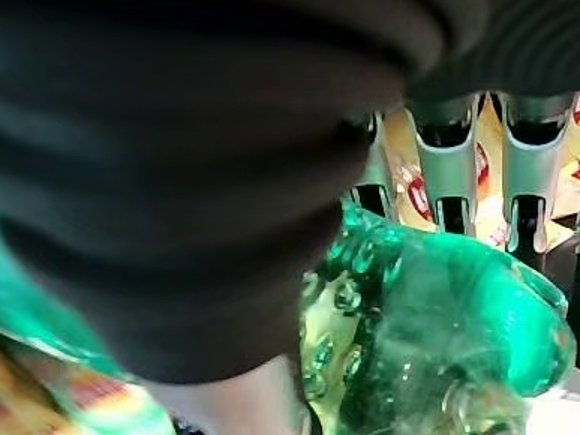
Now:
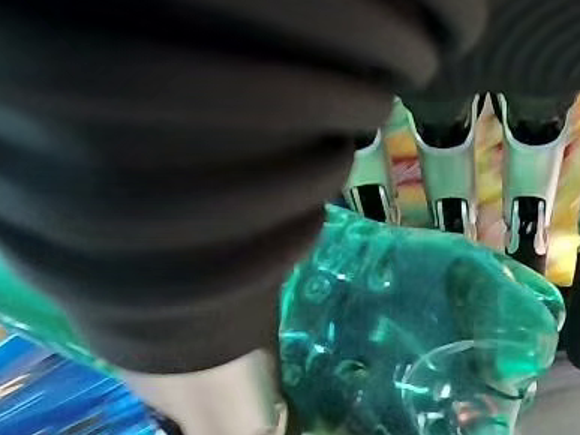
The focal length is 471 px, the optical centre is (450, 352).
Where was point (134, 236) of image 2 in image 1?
on the gripper
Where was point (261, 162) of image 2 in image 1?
on the gripper
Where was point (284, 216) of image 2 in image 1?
on the gripper
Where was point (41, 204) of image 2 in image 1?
on the gripper
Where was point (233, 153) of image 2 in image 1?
on the gripper
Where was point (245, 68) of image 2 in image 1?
on the gripper
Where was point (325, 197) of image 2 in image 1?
on the gripper
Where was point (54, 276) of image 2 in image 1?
on the gripper
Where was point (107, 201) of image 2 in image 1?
on the gripper
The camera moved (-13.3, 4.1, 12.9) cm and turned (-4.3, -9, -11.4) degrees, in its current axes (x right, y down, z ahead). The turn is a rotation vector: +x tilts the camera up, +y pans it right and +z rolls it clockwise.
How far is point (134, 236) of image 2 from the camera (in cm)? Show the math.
Same point in image 1: it moves with the camera, so can't triangulate
Estimated depth ≈ 5.0 cm
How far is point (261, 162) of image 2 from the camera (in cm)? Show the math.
Same point in image 1: it moves with the camera, so can't triangulate
Estimated depth ≈ 5.2 cm
